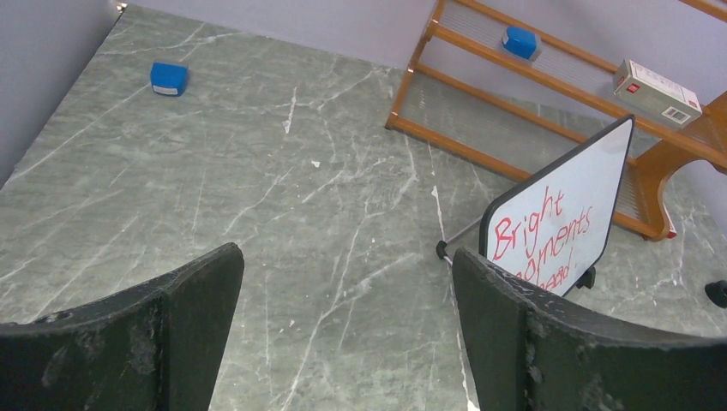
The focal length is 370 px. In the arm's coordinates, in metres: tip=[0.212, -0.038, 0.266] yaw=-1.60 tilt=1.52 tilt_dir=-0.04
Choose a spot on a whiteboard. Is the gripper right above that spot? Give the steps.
Whiteboard: at (546, 222)
Where the gripper would land: (277, 379)
Error right in the image: about 0.224 m
Error up in the image: about 0.129 m
Image right, in the arm's axes = (cos(yaw), sin(yaw)) = (cos(-1.60), sin(-1.60)) = (-0.029, -1.000)
Image up, in the arm's axes = (-sin(yaw), cos(yaw)) = (1.000, -0.029)
Move = error right * image right + error up * image up = 0.224 * (-0.029, -1.000) + 0.129 * (1.000, -0.029) = (0.123, -0.228) m
Target = tip + move = (0.212, -0.038) + (0.123, -0.228) = (0.335, -0.266) m
Distance to move = sqrt(0.123^2 + (-0.228)^2) = 0.259 m
Lined up (within 0.02 m)? 0.259 >= 0.02, so no
